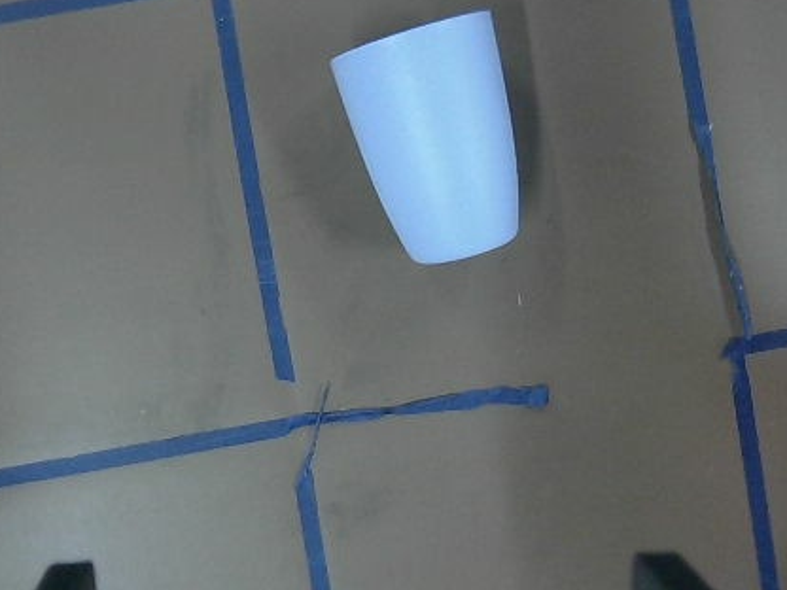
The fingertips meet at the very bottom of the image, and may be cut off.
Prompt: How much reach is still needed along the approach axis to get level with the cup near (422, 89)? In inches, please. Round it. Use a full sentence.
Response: The approach depth from the fingertips to the cup near (422, 89) is about 10 inches.

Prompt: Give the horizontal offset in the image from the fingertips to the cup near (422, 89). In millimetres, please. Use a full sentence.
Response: The horizontal offset in the image from the tool tip to the cup near (422, 89) is 43 millimetres to the right.

